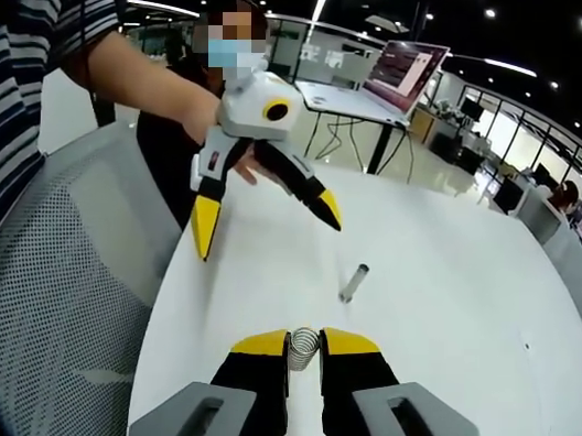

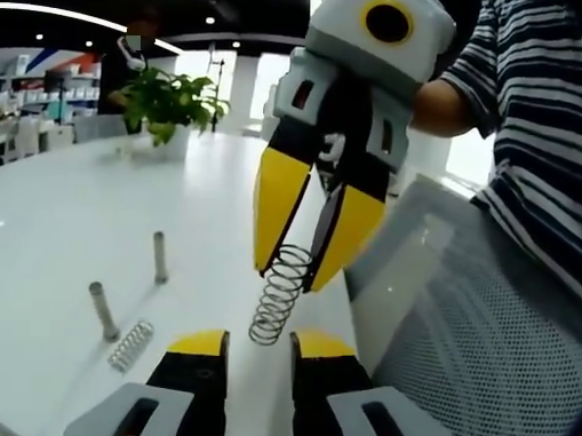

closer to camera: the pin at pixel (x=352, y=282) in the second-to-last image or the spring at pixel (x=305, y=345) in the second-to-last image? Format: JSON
{"value": "spring"}
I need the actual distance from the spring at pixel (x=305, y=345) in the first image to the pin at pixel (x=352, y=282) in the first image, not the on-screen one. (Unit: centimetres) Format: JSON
{"value_cm": 14.3}
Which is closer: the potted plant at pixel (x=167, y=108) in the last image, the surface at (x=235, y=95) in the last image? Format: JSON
{"value": "potted plant at pixel (x=167, y=108) in the last image"}
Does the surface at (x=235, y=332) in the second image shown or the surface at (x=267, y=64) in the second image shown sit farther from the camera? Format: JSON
{"value": "surface at (x=267, y=64) in the second image shown"}
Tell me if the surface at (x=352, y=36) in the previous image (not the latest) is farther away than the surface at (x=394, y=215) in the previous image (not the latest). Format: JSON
{"value": true}
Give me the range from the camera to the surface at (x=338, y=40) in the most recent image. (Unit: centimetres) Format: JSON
{"value_cm": 10.6}
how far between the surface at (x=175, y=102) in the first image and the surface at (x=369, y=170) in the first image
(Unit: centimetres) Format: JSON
{"value_cm": 73.4}
